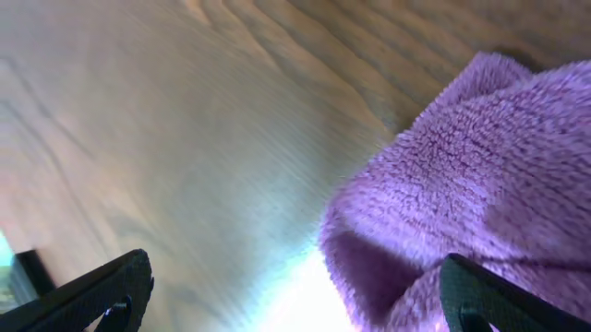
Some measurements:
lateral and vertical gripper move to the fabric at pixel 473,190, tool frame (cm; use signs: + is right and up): 5.8, 2.3
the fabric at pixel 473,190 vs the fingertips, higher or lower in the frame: higher
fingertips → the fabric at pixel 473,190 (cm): 6.4
